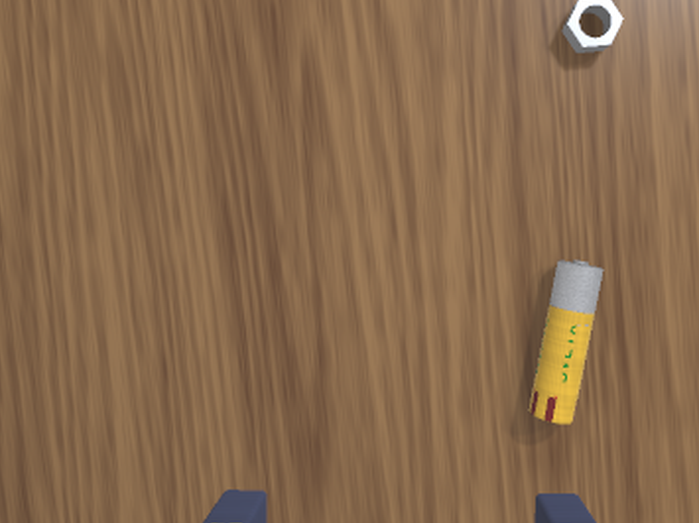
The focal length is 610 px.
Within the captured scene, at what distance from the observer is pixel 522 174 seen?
0.835 feet

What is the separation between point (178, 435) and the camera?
11.02 inches

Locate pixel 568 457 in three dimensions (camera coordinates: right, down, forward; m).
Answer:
(0.096, 0.085, 0.263)

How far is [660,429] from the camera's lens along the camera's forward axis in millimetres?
257

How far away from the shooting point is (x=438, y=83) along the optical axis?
0.837 feet

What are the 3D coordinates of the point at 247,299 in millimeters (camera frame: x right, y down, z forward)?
(-44, 16, 272)

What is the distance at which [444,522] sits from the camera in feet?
0.89

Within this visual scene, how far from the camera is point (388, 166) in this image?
0.853 ft

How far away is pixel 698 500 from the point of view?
0.26 meters

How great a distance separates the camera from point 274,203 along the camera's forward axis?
0.875 feet

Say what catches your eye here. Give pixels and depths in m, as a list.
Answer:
- battery [566, 341]: 0.241 m
- nut [603, 12]: 0.240 m

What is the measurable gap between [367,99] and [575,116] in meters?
0.09
